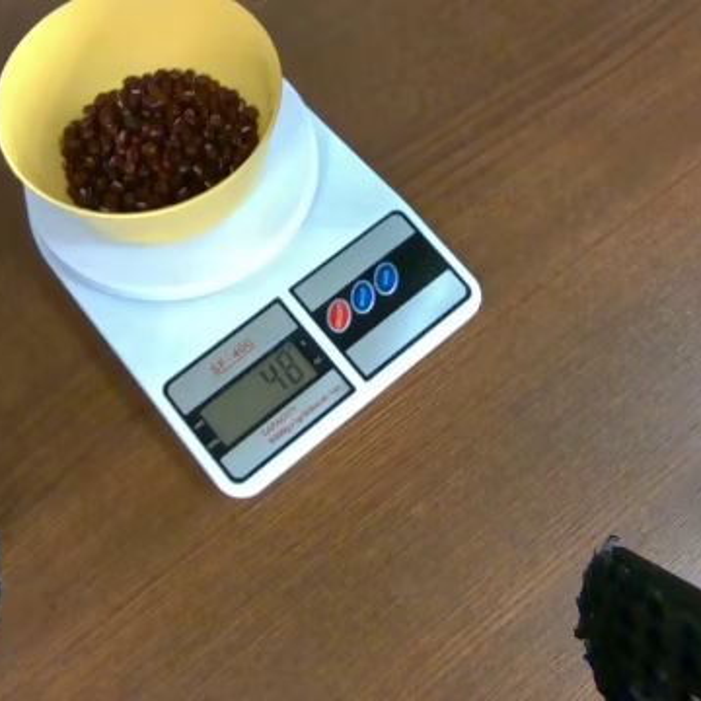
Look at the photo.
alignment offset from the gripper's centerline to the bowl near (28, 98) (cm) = left by 11.7, then up by 5.1
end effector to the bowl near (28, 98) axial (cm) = 22.2
